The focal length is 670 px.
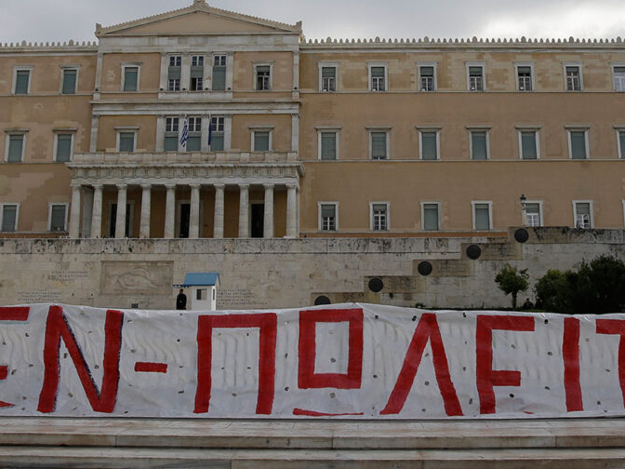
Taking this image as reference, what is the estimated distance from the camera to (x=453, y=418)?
7667mm

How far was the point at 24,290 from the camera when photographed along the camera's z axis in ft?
71.6

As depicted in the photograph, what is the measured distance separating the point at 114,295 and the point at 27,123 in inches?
735

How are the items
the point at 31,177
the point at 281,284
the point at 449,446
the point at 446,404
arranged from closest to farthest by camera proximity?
the point at 449,446
the point at 446,404
the point at 281,284
the point at 31,177

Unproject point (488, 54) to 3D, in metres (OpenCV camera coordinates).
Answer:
(9.53, -9.82, 37.98)

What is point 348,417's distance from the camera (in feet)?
24.9

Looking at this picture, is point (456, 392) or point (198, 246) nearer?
point (456, 392)

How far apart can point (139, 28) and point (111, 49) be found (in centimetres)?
195

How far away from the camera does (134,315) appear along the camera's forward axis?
8.03m

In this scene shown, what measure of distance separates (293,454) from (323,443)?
0.38m

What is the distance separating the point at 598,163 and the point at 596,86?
442cm

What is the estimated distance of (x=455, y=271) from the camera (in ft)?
68.2

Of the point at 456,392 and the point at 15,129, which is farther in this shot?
the point at 15,129

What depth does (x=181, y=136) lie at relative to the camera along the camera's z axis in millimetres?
34969

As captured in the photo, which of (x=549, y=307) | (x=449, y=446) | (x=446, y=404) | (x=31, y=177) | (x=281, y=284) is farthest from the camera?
(x=31, y=177)

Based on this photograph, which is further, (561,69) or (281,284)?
(561,69)

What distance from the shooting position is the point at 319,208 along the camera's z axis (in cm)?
3581

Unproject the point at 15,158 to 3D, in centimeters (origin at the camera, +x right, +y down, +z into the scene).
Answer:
(-1627, -416, 3557)

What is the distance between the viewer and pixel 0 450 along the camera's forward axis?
20.4ft

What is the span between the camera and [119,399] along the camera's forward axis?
7699 millimetres

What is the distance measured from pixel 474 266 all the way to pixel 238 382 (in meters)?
14.4

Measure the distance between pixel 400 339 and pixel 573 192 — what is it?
1226 inches

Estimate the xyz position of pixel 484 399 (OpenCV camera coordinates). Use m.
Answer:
(1.92, 1.87, 7.84)
